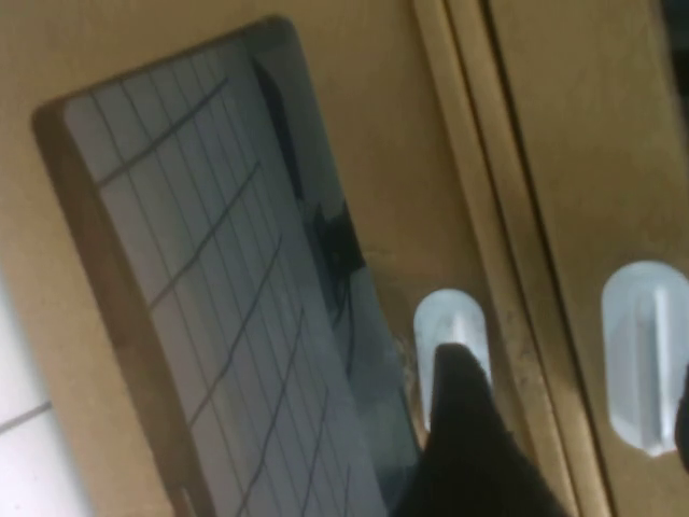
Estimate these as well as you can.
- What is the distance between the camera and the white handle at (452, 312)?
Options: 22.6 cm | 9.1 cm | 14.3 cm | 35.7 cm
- 14.3 cm
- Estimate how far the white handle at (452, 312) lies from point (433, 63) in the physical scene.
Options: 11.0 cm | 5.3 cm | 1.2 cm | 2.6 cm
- 5.3 cm
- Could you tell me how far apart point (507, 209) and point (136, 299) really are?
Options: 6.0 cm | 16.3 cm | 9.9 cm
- 9.9 cm
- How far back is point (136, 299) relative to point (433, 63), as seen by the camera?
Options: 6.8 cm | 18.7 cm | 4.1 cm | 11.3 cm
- 4.1 cm
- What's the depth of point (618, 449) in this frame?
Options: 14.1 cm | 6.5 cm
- 14.1 cm
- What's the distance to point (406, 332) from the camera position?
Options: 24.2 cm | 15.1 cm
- 15.1 cm
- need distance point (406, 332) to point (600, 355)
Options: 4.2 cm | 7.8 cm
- 4.2 cm
